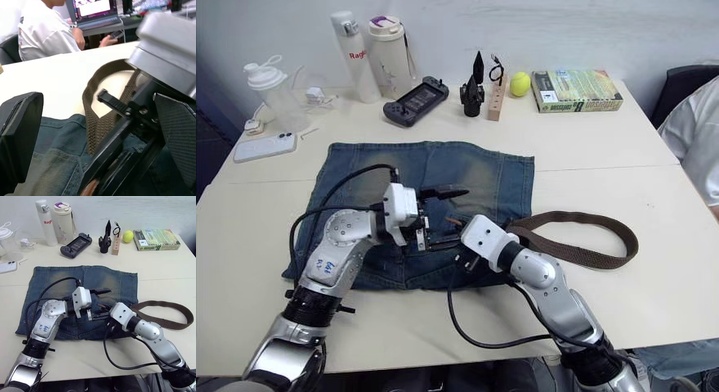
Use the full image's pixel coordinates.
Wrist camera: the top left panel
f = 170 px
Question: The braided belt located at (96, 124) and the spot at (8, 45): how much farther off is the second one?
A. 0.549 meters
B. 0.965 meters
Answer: A

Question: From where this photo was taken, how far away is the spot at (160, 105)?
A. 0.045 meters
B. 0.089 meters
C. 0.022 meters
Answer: B

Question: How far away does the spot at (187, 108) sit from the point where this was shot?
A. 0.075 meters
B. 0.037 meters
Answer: A

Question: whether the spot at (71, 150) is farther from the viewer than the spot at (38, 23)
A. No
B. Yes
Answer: A

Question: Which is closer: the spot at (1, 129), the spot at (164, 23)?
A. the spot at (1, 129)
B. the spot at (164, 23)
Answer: A

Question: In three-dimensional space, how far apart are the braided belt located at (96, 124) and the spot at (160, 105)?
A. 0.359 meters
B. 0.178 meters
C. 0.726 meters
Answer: B

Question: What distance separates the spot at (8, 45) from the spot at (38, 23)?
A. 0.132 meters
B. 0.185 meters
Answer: B

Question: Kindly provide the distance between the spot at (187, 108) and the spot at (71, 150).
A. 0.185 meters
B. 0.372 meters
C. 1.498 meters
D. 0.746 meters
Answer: A

